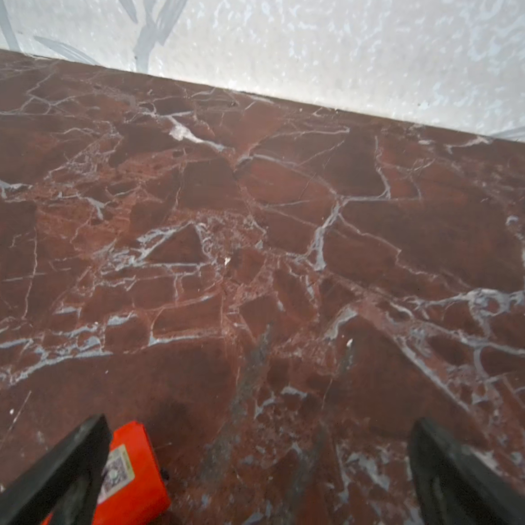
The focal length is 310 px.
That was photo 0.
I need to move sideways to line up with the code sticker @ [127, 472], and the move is 57 millimeters to the left.
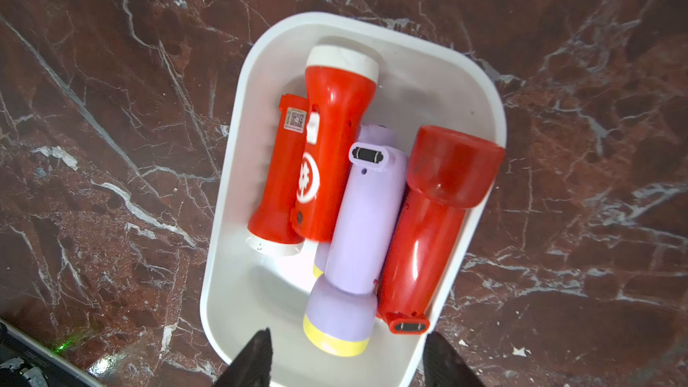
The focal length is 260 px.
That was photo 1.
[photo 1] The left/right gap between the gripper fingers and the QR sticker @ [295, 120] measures 39 millimeters to the left.
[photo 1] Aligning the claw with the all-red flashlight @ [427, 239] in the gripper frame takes 46 millimeters to the right and 0 millimeters up.
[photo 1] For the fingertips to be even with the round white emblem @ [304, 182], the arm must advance 99 millimeters.
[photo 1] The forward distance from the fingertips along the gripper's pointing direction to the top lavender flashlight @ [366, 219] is 71 millimeters.
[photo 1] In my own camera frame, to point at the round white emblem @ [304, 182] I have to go up.
